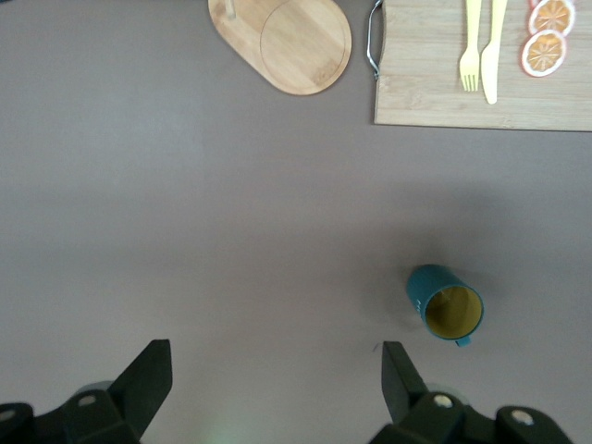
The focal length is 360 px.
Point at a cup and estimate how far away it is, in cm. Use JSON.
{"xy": [450, 309], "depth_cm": 54.1}
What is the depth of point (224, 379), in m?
0.618
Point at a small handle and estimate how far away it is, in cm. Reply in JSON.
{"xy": [376, 76], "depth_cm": 50.7}
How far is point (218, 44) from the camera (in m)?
0.515
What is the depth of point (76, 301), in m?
0.596
